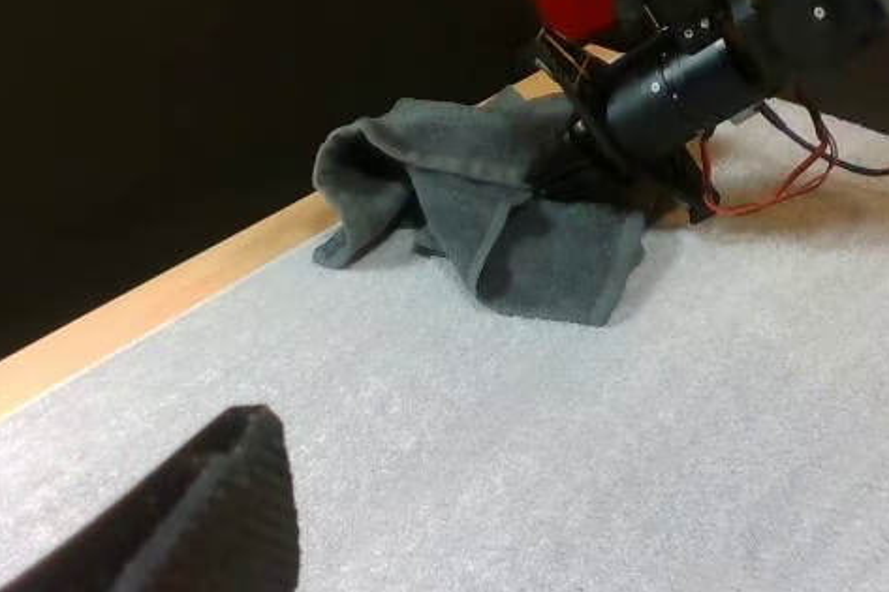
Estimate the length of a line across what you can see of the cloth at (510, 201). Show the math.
Real size ≈ 21.2 cm
Edges: (313, 176), (645, 219)
Size in the image = √((645 − 313)² + (219 − 176)²) = 335 px
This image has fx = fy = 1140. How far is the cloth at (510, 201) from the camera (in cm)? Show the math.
Distance from the camera = focal length × real size ÷ size in the image = 1140 × 21.2 ÷ 335 = 72.1 cm
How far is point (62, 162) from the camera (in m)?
1.190
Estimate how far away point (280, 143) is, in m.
1.384
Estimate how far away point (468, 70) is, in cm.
157.8
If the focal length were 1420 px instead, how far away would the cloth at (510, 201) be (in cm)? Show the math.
Distance from the camera = focal length × real size ÷ size in the image = 1420 × 21.2 ÷ 335 = 89.9 cm
